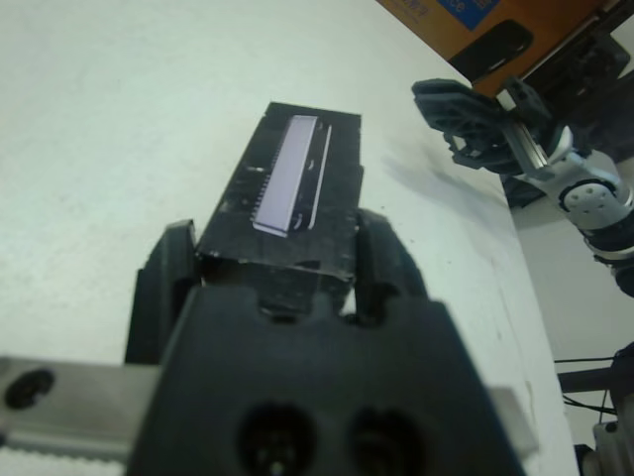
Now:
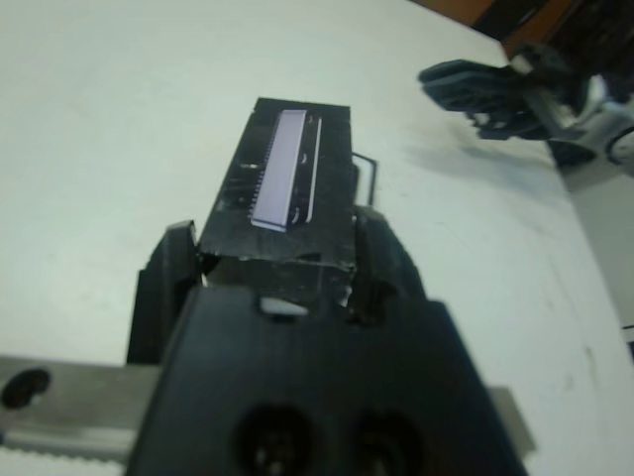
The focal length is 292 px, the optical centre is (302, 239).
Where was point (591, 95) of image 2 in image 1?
[561, 143]
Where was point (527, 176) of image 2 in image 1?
[485, 209]
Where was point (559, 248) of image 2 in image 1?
[508, 281]
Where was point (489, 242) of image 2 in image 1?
[451, 267]
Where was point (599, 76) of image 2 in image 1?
[569, 128]
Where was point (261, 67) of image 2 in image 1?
[249, 40]
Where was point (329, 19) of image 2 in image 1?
[324, 14]
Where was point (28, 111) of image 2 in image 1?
out of view
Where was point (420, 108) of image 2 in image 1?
[400, 124]
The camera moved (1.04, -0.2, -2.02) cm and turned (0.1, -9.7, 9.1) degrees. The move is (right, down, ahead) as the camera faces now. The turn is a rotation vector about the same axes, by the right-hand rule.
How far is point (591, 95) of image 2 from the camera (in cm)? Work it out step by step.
Same point in image 1: (561, 143)
Lens distortion: too large to triangulate
Depth ≈ 21.9 cm
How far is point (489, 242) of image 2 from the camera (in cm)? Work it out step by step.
Same point in image 1: (451, 267)
Lens distortion: small
Without the rotation = (451, 267) rotated by (-0.1, 9.7, -9.1) degrees = (523, 240)
Parallax in x = 523 - 489 = 34 px
Pixels from centre = 523 - 302 = 221 px
Depth = (focal length · move right - pixels from centre · move ahead) / parallax = (292 · 1.04 - 221 · (-2.02)) / 34 = (303.68 - (-446.42)) / 34 = 750.1 / 34 = 22.1 cm
